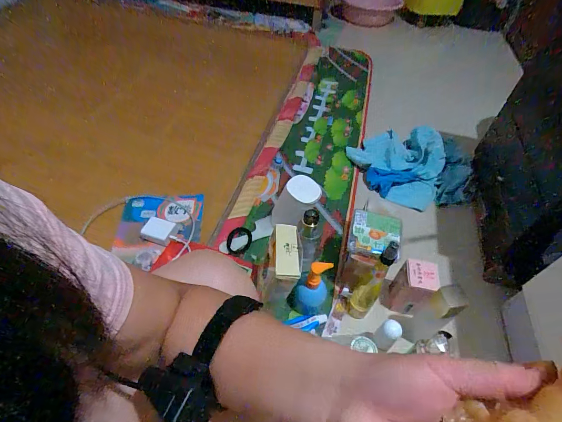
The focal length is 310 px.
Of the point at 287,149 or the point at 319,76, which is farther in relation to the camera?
the point at 319,76

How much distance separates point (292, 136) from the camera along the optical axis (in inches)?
39.68

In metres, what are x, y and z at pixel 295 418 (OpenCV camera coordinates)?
(0.010, 0.146, 0.219)

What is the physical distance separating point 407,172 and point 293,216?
398 millimetres

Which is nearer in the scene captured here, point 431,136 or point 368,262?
point 368,262

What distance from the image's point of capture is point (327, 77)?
1171 millimetres

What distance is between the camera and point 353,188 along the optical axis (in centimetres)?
87.5

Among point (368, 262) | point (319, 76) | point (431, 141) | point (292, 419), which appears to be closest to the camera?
point (292, 419)

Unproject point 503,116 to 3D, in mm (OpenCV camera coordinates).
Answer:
(585, -249, 819)

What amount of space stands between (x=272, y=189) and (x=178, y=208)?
0.807ft

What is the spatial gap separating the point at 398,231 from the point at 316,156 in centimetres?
42.9

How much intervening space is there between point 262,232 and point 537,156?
26.71 inches

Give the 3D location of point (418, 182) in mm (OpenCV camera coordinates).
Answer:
(387, -81, 877)

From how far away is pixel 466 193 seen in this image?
2.803ft

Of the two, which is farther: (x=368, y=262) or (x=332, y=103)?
(x=332, y=103)

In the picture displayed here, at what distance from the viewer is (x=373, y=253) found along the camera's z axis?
1.898ft

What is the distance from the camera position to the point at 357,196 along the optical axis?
838 mm

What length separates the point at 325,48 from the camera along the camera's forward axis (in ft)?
4.65

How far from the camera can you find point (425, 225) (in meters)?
0.81

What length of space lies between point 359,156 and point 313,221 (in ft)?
1.49

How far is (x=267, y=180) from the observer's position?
0.85m

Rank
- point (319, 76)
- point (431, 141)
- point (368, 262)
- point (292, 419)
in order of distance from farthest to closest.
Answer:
point (319, 76) > point (431, 141) > point (368, 262) > point (292, 419)

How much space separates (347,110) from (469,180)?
466 millimetres
